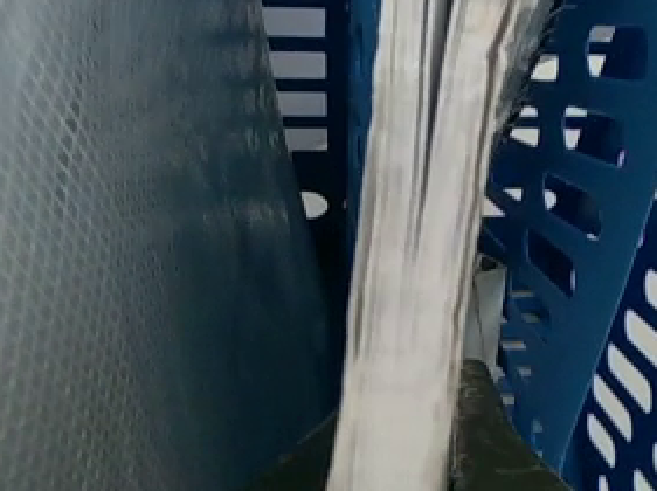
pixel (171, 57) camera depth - 189 millimeters.
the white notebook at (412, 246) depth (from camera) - 83 millimeters.
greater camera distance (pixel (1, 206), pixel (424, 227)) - Pixel (1, 206).
